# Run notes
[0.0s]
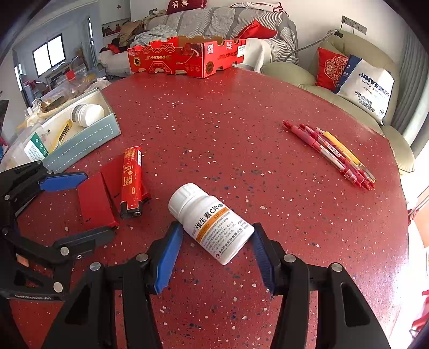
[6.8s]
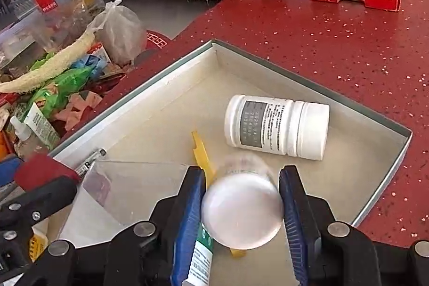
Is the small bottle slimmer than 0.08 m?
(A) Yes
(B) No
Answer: A
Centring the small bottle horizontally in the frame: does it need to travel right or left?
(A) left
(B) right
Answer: A
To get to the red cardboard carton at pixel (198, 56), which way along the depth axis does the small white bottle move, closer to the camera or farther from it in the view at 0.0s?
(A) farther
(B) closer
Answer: A
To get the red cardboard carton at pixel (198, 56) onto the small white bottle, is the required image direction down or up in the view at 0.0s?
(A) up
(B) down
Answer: B
